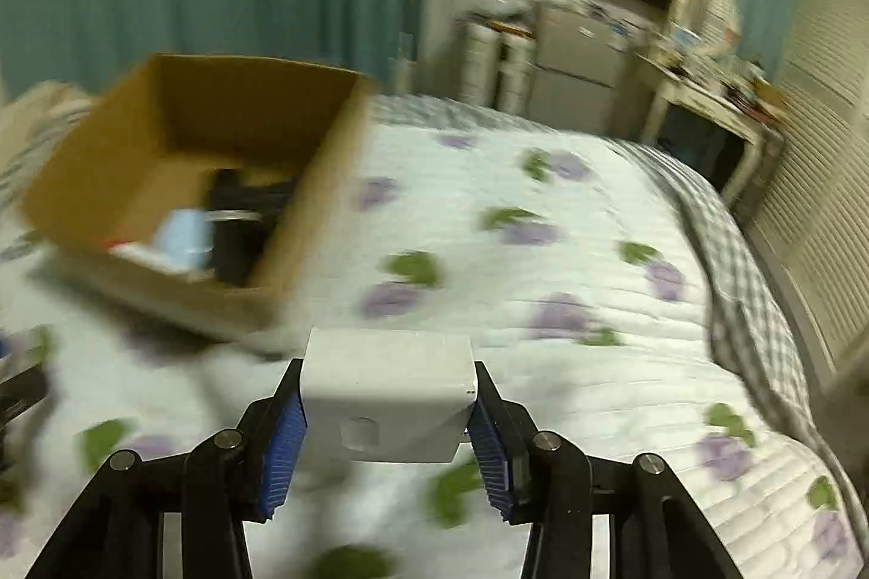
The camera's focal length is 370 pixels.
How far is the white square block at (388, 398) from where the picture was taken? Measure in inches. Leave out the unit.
3.9
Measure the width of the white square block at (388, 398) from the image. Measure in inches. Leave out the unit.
2.0
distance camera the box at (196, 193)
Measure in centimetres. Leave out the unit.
30.0
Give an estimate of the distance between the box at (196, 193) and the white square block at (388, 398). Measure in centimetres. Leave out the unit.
28.6
